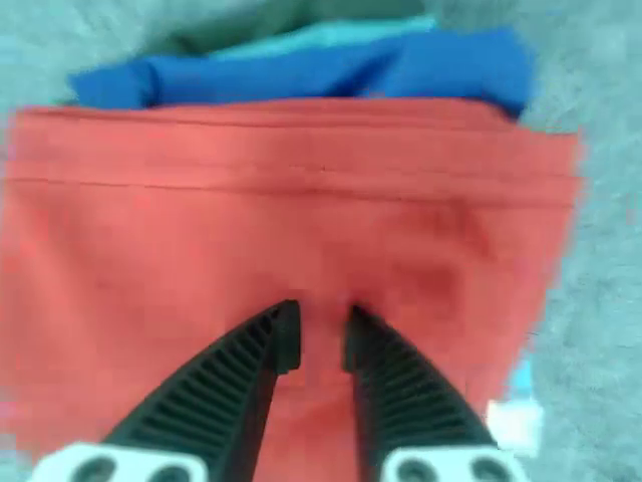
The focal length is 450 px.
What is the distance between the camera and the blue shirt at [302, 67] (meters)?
Approximately 0.151 m.
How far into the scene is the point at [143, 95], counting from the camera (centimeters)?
I'd estimate 15.3 cm.
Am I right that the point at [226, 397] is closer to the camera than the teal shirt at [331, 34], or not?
yep
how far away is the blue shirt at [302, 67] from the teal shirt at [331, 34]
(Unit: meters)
It comes to 0.021 m.
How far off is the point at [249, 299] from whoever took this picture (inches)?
About 5.8 in.
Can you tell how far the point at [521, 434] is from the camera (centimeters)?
Roughly 22.1 cm.
